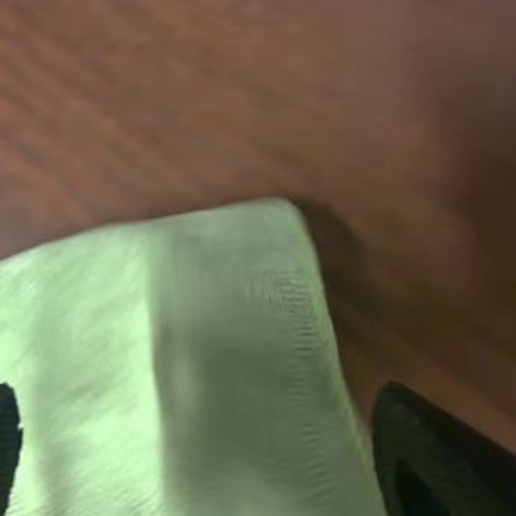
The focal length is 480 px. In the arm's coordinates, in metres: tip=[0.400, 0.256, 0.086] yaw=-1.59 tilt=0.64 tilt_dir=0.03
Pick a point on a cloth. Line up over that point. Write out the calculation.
Cloth: pixel (149, 325)
Where the gripper would land: (195, 391)
Gap right in the picture: about -0.016 m
Gap up in the picture: about 0.023 m
Picture right, in the arm's axes = (cos(yaw), sin(yaw)) = (cos(-1.59), sin(-1.59)) = (-0.019, -1.000)
Picture up, in the arm's axes = (-sin(yaw), cos(yaw)) = (1.000, -0.019)
Move = gap right * picture right + gap up * picture up = -0.016 * (-0.019, -1.000) + 0.023 * (1.000, -0.019) = (0.023, 0.016) m
Target = tip + move = (0.400, 0.256) + (0.023, 0.016) = (0.423, 0.272) m
Distance to move = sqrt(0.023^2 + 0.016^2) = 0.028 m
Lined up already (within 0.02 m)? 0.028 >= 0.02, so no
